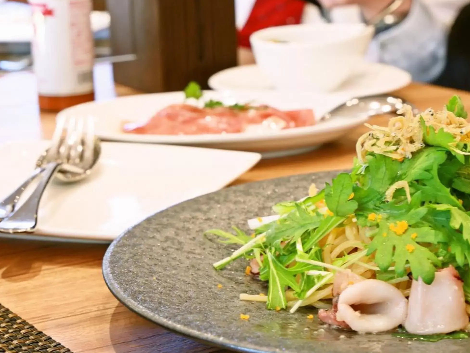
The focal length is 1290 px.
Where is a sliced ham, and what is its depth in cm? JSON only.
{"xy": [219, 120], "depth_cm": 89.2}
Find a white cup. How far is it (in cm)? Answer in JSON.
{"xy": [311, 54], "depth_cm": 100.9}
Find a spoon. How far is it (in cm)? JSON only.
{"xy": [397, 105], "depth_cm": 92.3}
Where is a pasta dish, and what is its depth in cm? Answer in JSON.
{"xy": [426, 233], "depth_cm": 60.3}
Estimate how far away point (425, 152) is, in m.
0.62
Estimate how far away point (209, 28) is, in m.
1.10
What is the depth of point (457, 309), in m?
0.59
